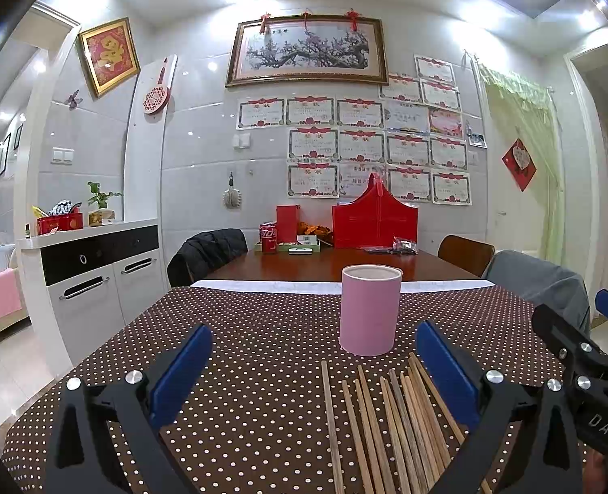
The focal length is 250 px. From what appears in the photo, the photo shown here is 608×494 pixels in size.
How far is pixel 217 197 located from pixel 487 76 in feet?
6.617

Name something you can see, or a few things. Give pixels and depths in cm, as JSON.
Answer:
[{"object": "upright pink cylinder holder", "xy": [370, 311], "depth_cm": 29.0}, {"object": "brown polka-dot tablecloth", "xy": [250, 347], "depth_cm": 32.1}]

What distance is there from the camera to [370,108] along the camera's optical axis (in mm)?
1214

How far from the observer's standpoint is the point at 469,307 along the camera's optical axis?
414mm

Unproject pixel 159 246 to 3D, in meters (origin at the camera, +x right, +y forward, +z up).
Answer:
(-0.914, 1.391, 0.009)

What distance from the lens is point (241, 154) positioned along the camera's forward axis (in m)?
1.303

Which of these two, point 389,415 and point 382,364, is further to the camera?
point 382,364

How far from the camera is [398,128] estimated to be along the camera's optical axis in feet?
4.005

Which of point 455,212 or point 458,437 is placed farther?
point 455,212

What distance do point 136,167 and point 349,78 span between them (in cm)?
144.0

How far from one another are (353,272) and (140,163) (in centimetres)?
161.7

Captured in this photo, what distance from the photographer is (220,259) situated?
0.927 m

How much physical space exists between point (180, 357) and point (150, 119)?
1.777 m

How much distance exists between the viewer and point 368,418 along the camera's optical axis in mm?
187

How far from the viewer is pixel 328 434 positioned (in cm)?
17.4

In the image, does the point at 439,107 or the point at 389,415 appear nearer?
the point at 389,415

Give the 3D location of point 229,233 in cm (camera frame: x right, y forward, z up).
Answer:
(-33.4, 108.0, 6.3)

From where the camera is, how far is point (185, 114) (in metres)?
1.282
